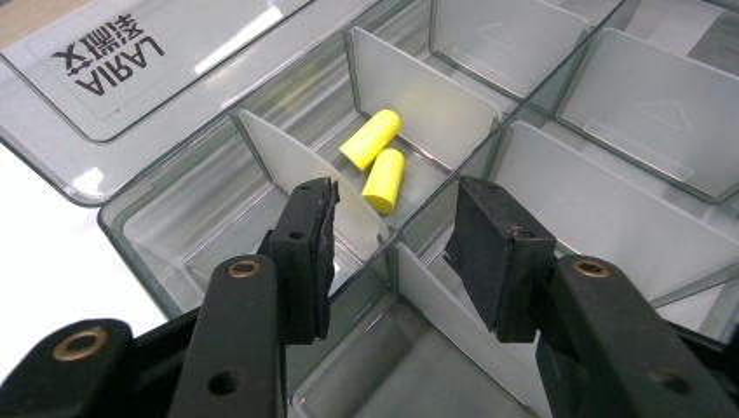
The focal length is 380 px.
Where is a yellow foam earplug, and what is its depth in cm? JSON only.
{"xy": [375, 134], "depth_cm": 13.9}
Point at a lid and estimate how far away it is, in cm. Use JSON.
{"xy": [124, 70], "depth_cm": 19.3}
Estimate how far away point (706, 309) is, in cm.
11.4
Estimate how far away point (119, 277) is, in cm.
13.8
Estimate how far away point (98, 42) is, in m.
0.206
